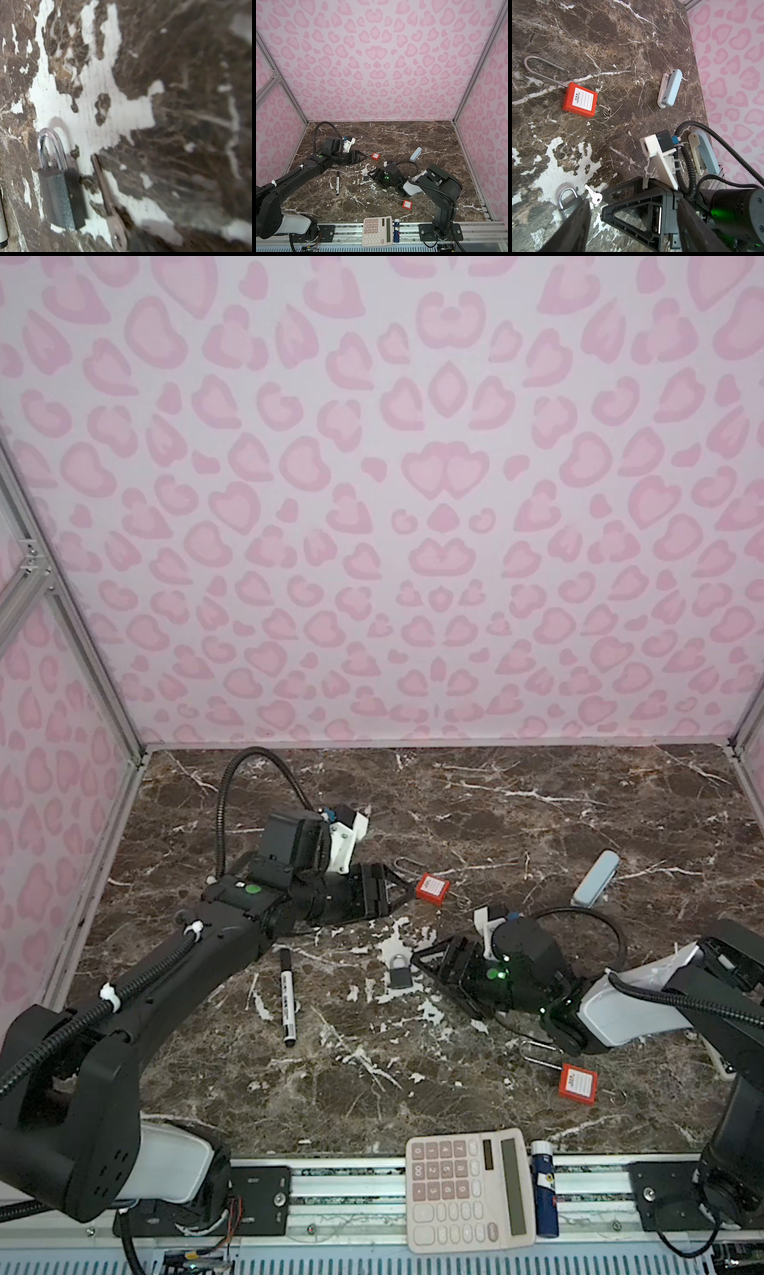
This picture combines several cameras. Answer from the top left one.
Looking through the camera, the spot at (117, 56) is about 0.095 m away.
The camera is separated from the small grey padlock at (61, 189) by 0.123 m.
In this image, the loose silver key at (107, 200) is behind the spot at (189, 30) by roughly 0.040 m.
